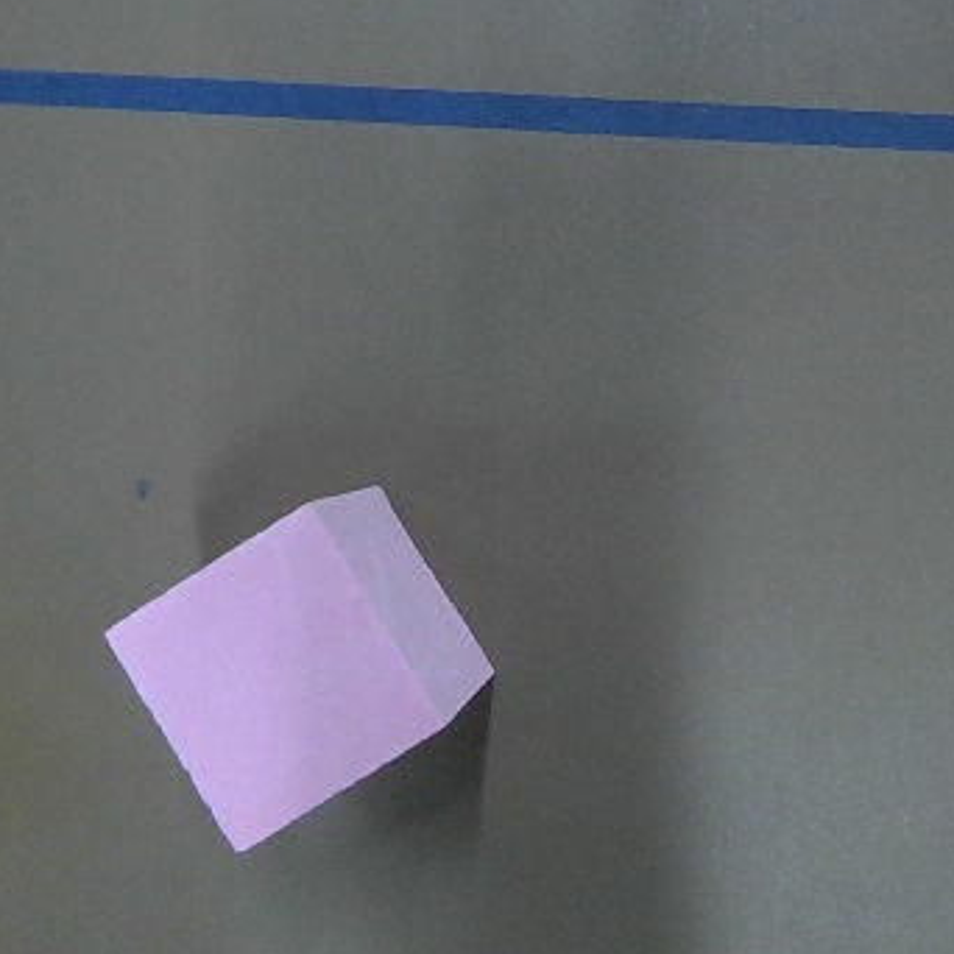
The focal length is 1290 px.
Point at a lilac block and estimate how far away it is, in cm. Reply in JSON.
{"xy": [291, 668], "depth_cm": 30.8}
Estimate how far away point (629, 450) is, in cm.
36.3
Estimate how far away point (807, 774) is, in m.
0.360
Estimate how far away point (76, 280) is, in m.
0.373
